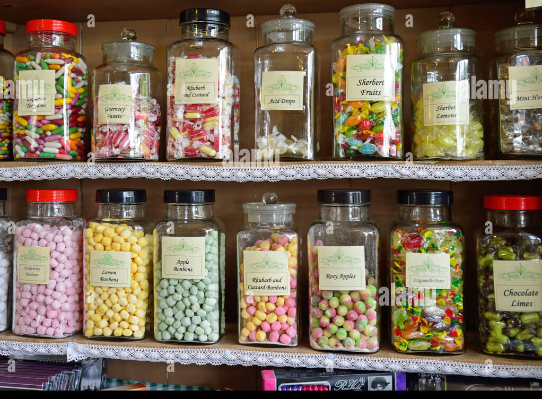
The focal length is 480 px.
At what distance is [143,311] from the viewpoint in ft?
3.91

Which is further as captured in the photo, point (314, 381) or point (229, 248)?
point (229, 248)

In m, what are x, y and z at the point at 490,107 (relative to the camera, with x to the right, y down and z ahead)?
(0.53, -0.22, 1.17)

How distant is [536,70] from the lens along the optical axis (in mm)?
1074

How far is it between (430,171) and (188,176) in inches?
22.1

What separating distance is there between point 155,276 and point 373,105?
2.17 ft

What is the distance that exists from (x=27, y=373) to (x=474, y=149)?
4.20 ft

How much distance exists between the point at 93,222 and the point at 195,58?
1.58 ft

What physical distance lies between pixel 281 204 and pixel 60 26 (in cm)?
75

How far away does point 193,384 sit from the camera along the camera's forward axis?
1.42m

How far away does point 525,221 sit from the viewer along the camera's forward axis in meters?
1.14

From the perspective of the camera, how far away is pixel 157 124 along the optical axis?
1.25 metres

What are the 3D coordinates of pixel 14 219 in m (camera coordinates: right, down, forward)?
(-0.73, 0.06, 1.33)

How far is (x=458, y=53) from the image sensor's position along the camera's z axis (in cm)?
114

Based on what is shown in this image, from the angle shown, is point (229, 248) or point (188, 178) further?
point (229, 248)

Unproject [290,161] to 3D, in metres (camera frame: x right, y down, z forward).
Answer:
(0.05, -0.09, 1.16)

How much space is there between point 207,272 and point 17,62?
740 millimetres

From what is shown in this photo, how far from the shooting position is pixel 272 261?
112 centimetres

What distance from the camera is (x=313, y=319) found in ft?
3.73

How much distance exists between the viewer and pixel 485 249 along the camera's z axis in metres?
1.12

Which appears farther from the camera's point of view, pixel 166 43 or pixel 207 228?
pixel 166 43
